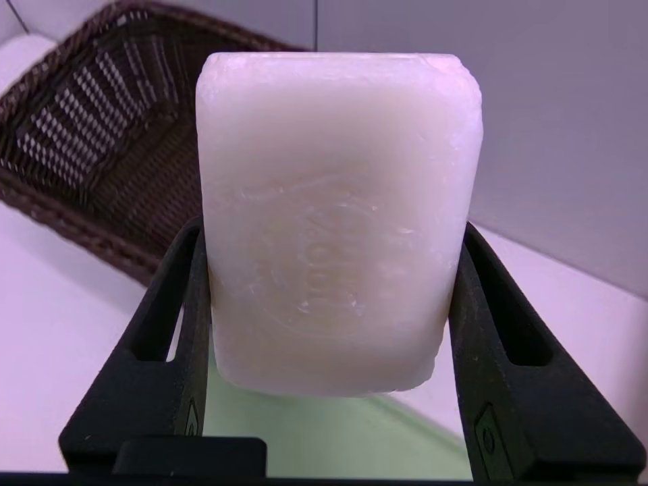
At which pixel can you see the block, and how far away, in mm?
(336, 217), 98 mm

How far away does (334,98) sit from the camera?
0.292 feet

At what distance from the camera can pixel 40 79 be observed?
0.308 meters

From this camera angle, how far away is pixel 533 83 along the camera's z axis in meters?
0.257

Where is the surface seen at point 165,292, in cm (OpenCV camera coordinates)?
(-3.6, 1.1, 9.6)

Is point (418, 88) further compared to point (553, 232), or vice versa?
point (553, 232)

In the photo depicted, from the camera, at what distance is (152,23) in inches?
13.70

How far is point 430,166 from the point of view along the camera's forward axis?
3.73 inches

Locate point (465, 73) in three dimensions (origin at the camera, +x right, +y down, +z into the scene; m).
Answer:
(0.029, -0.035, 0.093)

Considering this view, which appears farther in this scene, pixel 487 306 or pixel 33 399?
pixel 33 399

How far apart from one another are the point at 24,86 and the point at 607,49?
367 millimetres

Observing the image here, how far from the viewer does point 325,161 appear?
0.093m

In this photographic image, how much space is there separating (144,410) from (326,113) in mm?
65

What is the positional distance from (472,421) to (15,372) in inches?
13.24

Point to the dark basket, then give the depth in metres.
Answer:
(73,155), 0.348 metres

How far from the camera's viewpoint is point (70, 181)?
0.348 metres

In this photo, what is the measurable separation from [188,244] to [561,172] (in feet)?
0.870

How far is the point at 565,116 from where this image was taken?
263mm
